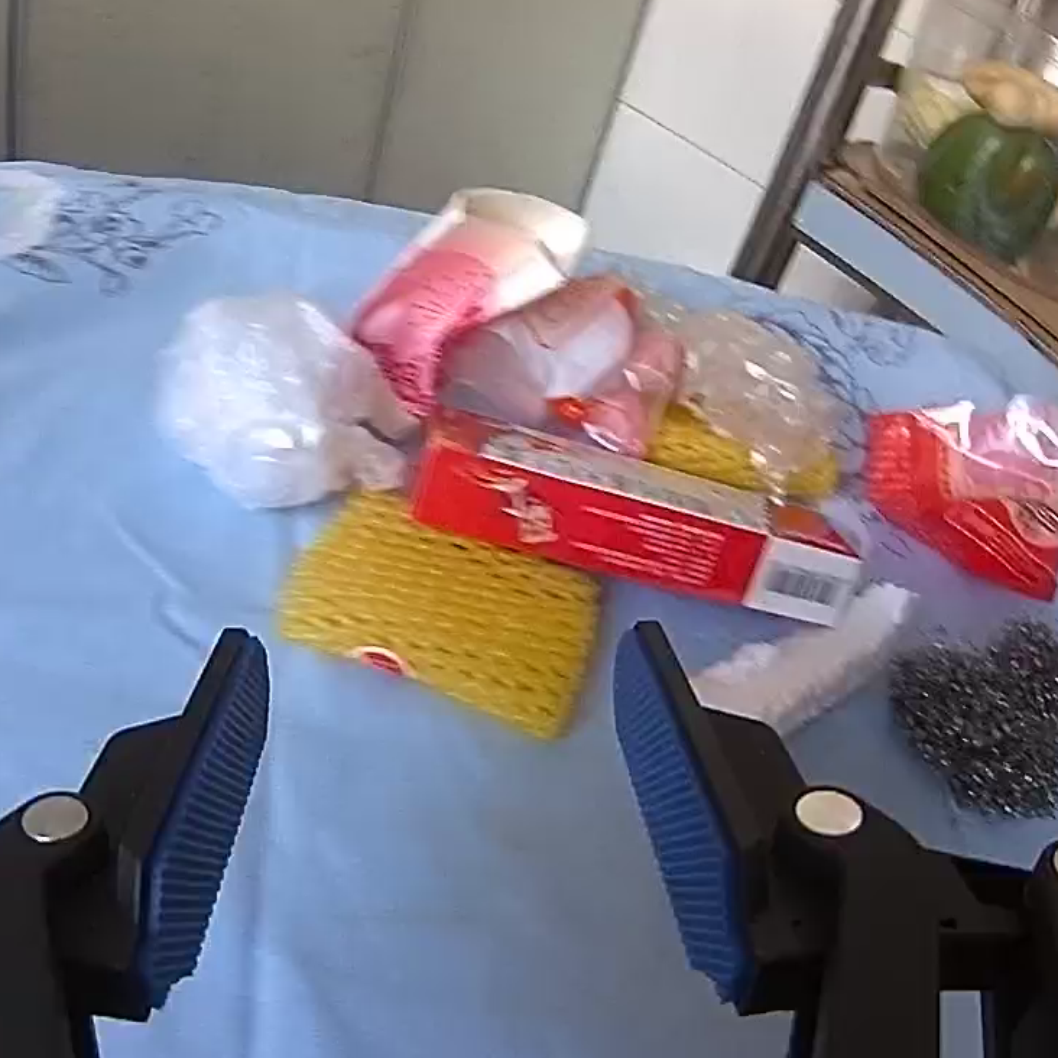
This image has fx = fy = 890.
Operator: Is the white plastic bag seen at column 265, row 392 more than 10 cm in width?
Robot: no
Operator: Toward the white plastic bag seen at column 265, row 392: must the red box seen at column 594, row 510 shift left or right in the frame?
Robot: left
